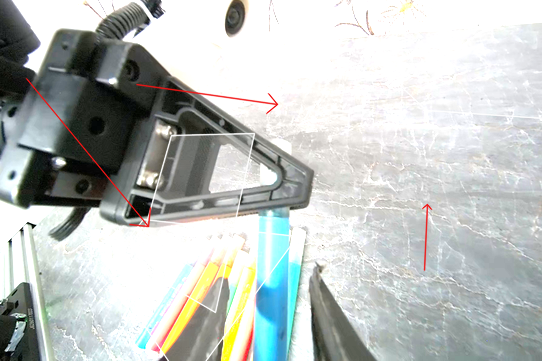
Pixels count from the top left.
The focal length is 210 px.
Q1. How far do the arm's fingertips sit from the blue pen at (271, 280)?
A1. 0.6 in

